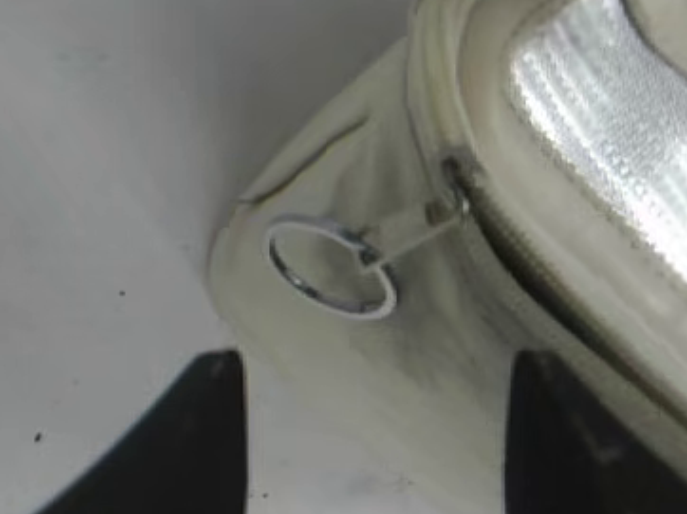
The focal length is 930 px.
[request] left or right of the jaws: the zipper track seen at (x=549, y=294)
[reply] Right
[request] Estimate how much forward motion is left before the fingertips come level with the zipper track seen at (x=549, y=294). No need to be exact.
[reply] Around 4cm
